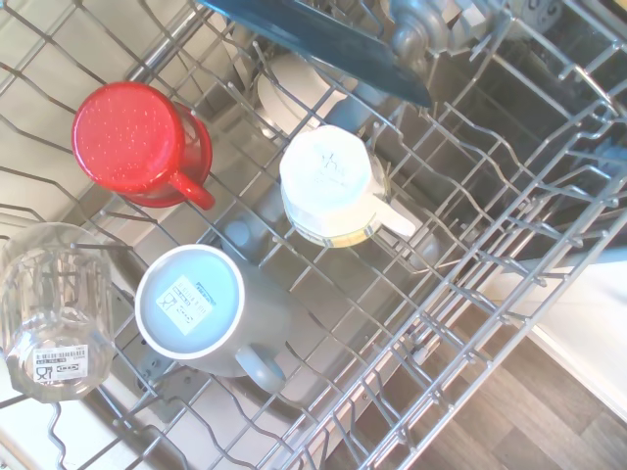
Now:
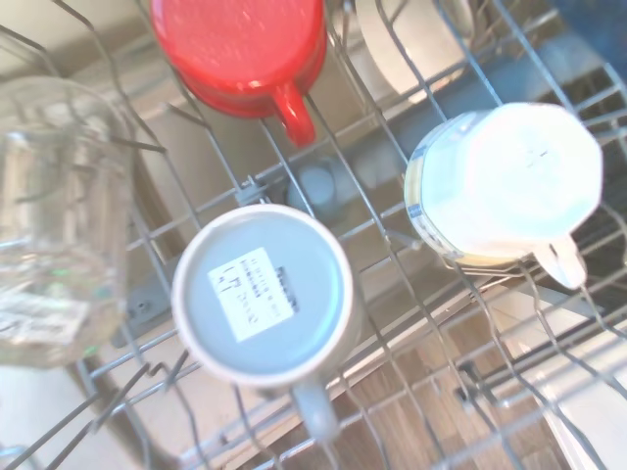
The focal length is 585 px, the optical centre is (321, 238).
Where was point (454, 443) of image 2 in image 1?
[513, 436]
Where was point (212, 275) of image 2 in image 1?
[157, 302]
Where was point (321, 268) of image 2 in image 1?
[222, 273]
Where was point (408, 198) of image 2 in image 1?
[289, 217]
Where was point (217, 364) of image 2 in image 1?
[174, 353]
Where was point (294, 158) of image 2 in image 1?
[216, 221]
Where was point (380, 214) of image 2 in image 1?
[284, 237]
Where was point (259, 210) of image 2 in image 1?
[173, 252]
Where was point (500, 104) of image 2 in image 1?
hidden
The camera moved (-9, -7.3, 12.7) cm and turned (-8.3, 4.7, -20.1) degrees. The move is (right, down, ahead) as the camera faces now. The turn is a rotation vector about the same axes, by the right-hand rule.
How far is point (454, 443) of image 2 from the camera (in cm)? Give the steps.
In image 1: (513, 436)
Lens distortion: small
Corrected for the turn = (513, 436) rotated by (8.3, -4.7, 20.1) degrees = (395, 386)
Disparity in x = 395 − 454 = -59 px
Pixels from centre = 395 − 321 = 74 px
Depth = (focal length × move right − pixels from centre × move ahead) ÷ disparity = (585 × (-9) − 74 × 12.7) ÷ (-59) = (-5265 − 939.8) ÷ (-59) = -6204.8 ÷ (-59) = 105.2 cm
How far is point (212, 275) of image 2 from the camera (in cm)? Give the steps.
In image 1: (157, 302)
Lens distortion: small
Corrected for the turn = (157, 302) rotated by (8.3, -4.7, 20.1) degrees = (107, 149)
Disparity in y = 149 − 275 = -126 px
Pixels from centre = 149 − 238 = -89 px
Depth = (focal length × move down − pixels from centre × move ahead) ÷ disparity = (585 × (-7.3) − (-89) × 12.7) ÷ (-126) = (-4270.5 − (-1130.3)) ÷ (-126) = -3140.2 ÷ (-126) = 24.9 cm
